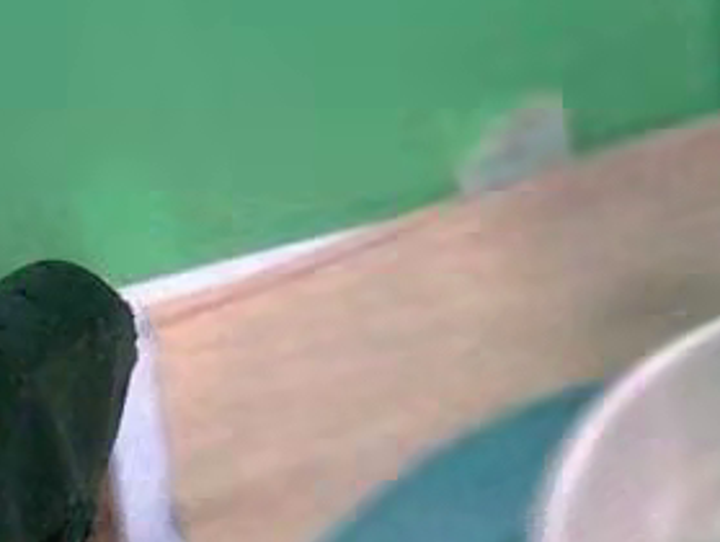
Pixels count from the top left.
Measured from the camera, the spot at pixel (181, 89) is 0.327m away.
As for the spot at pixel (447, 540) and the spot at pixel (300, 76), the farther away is the spot at pixel (300, 76).
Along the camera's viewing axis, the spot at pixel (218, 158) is 0.342m out.
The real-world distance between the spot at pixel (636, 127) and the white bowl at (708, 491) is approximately 0.190m.
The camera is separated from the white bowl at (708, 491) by 0.186m.
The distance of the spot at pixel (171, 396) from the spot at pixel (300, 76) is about 0.107m.
